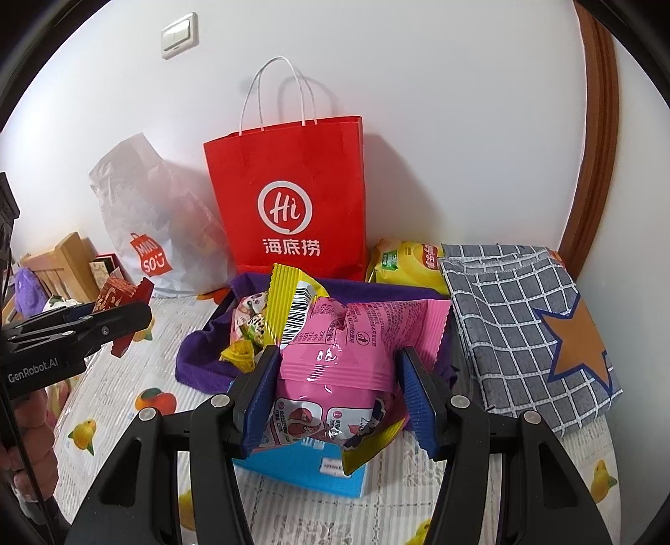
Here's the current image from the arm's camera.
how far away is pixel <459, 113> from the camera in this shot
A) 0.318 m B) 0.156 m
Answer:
A
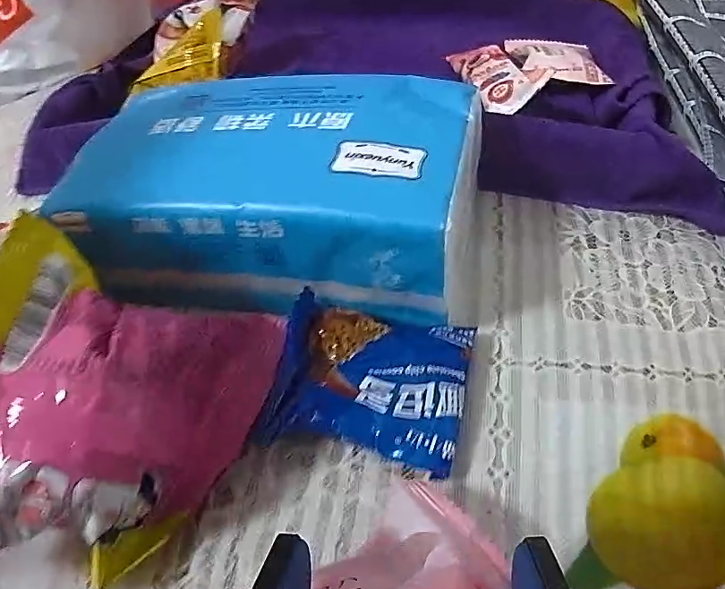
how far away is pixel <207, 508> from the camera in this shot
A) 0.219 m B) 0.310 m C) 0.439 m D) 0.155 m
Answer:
D
